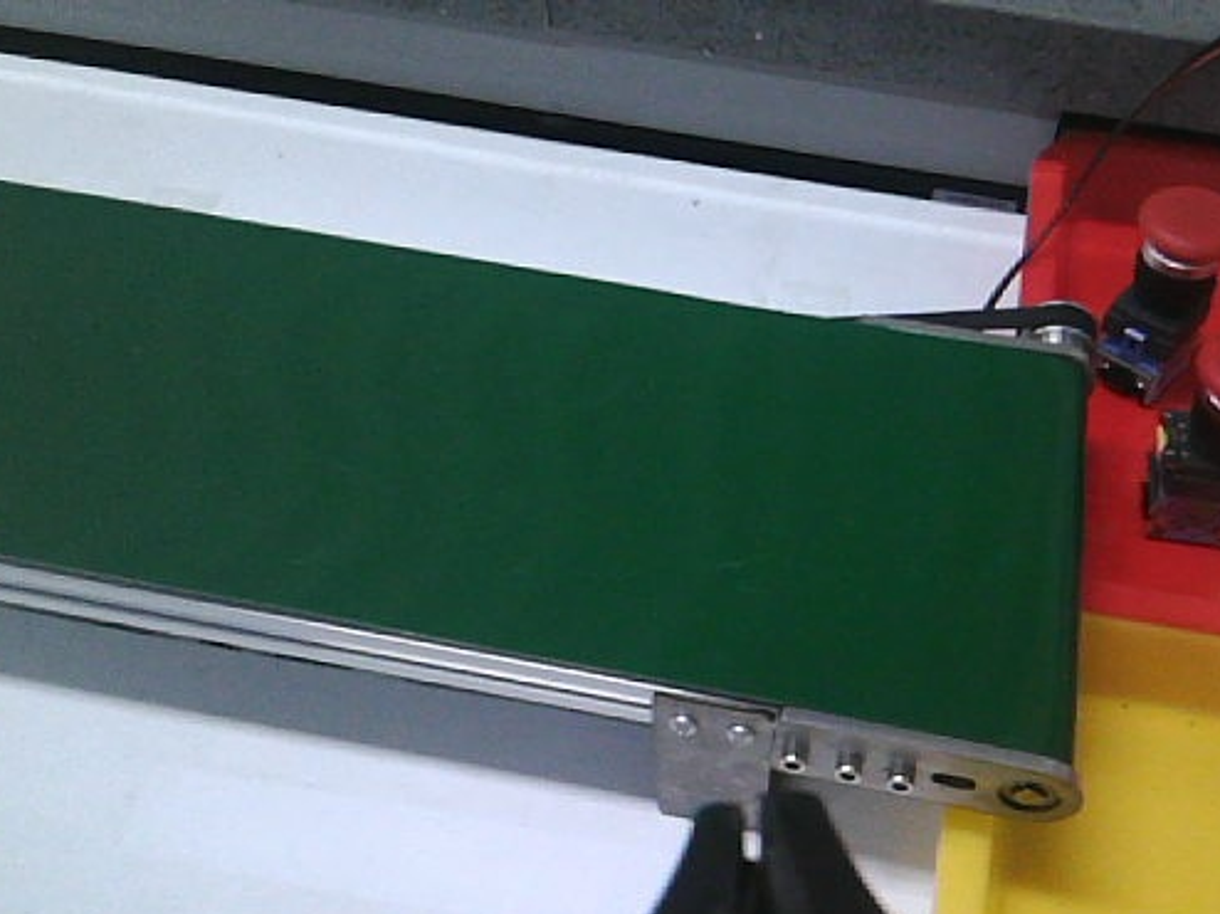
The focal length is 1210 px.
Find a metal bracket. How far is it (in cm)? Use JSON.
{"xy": [724, 752], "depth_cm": 33.5}
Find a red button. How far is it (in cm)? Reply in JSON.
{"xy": [1191, 223], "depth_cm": 43.0}
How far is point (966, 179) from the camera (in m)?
0.562
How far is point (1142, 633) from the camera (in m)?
0.387
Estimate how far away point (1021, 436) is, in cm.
37.7
